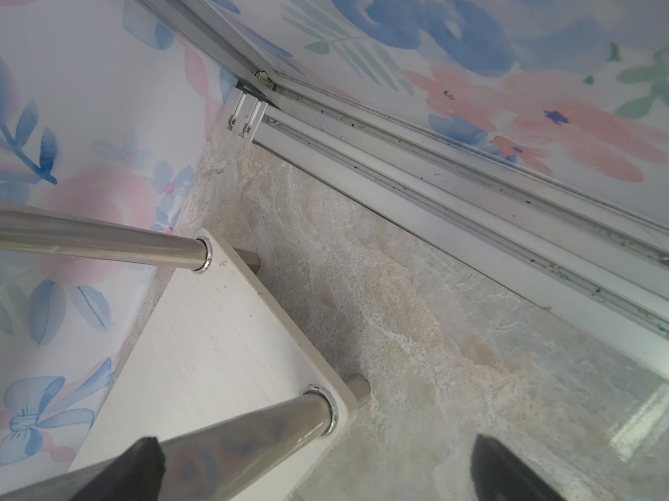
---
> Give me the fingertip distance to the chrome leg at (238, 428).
7.9 centimetres.
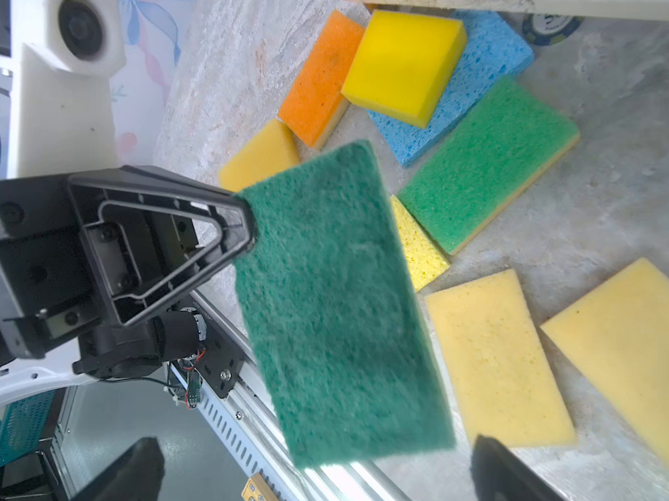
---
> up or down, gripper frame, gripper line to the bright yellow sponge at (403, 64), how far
Up 10.6 centimetres.
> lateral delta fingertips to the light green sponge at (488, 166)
Right 13.6 centimetres.
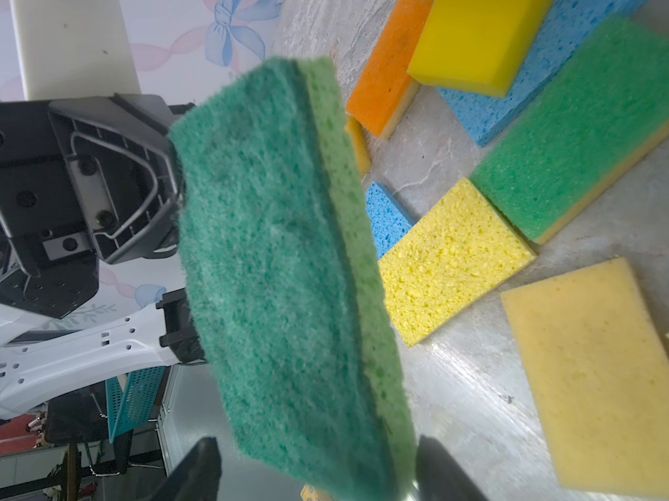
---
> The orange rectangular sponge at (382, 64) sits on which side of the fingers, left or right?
Right.
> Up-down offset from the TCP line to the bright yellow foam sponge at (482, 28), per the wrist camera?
Up 12.5 centimetres.
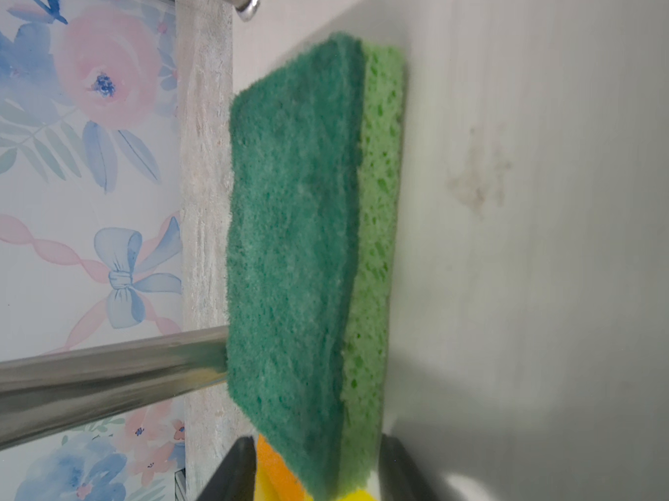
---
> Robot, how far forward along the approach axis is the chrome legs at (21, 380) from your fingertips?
2.2 centimetres.
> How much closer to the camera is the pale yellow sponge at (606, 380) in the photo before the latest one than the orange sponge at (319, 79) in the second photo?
16.3 centimetres.
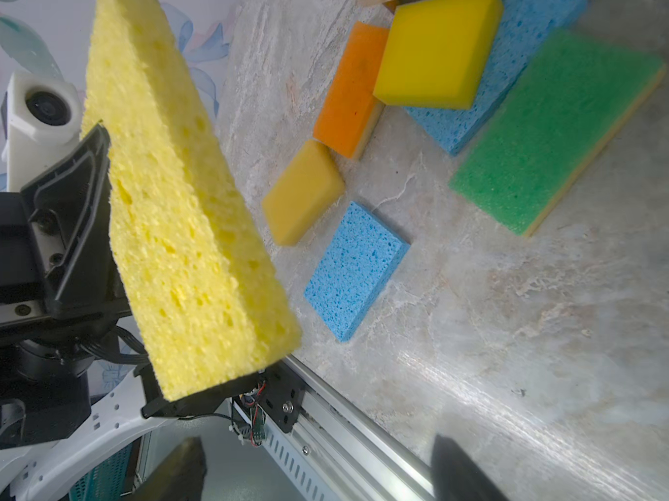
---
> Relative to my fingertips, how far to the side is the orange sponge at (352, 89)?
Right 4.1 centimetres.
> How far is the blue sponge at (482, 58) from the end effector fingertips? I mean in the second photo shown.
30.1 centimetres.
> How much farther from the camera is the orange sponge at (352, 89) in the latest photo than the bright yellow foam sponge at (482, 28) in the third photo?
10.7 centimetres.
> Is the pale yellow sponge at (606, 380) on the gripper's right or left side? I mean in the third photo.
Right.
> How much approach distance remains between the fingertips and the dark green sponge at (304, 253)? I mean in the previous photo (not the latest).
2.1 centimetres.
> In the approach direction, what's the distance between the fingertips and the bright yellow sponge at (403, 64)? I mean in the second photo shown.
25.7 centimetres.
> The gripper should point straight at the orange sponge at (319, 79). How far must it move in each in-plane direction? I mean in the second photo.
Right 0.7 centimetres, up 9.6 centimetres.
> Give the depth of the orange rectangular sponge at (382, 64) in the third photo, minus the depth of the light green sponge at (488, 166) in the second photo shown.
8.3 centimetres.
